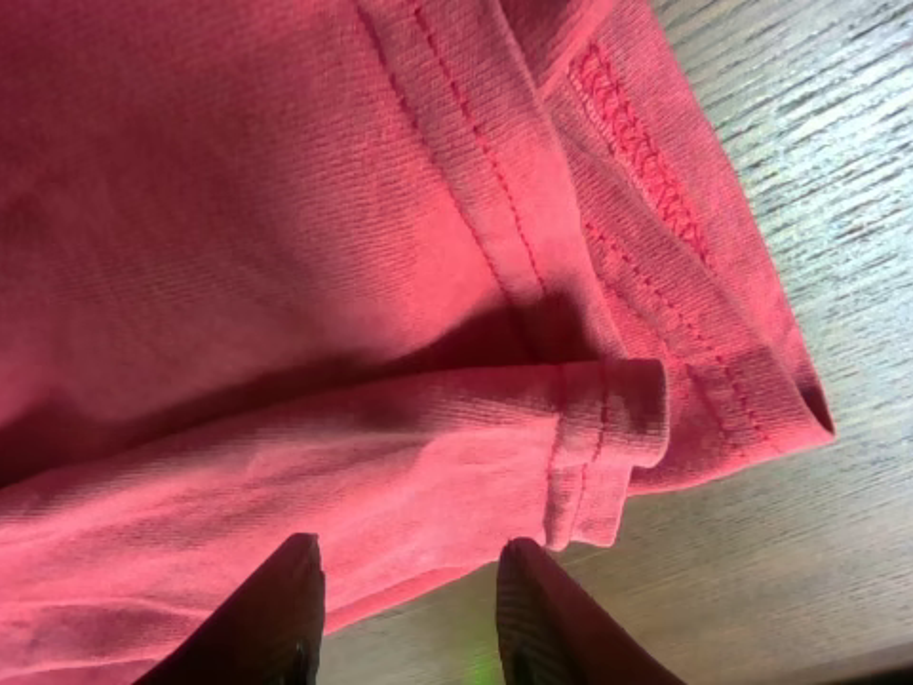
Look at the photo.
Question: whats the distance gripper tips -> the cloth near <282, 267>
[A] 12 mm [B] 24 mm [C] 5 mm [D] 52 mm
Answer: [D] 52 mm

